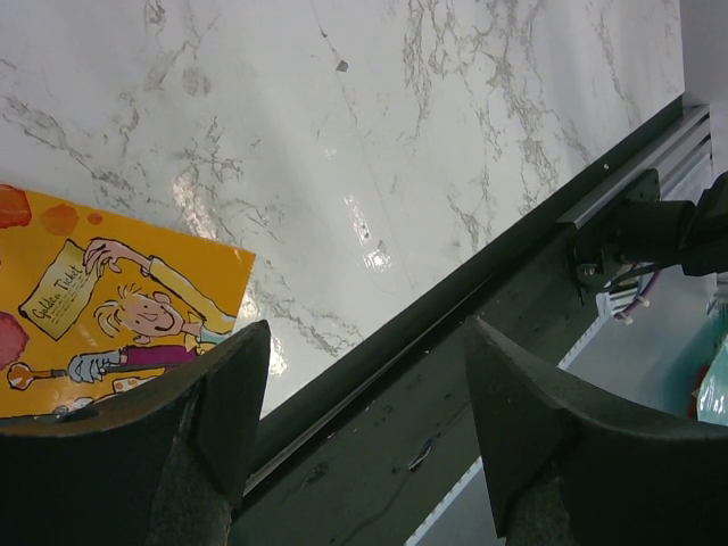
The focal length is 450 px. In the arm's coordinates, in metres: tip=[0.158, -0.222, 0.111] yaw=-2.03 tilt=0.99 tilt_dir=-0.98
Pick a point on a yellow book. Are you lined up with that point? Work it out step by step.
Yellow book: pixel (114, 307)
Going straight down, the gripper lands at: (247, 299)
Error right in the picture ≈ -0.064 m
Error up in the picture ≈ 0.005 m
Picture right, in the arm's axes = (cos(yaw), sin(yaw)) = (cos(-2.03), sin(-2.03)) = (-0.443, -0.896)
Picture up, in the arm's axes = (-sin(yaw), cos(yaw)) = (0.896, -0.443)
Move = error right × picture right + error up × picture up = -0.064 × (-0.443, -0.896) + 0.005 × (0.896, -0.443) = (0.033, 0.055) m
New position = tip + move = (0.158, -0.222) + (0.033, 0.055) = (0.191, -0.167) m
Length of the move = √(0.033² + 0.055²) = 0.064 m
Lined up (within 0.02 m)? 0.064 ≥ 0.02, so no
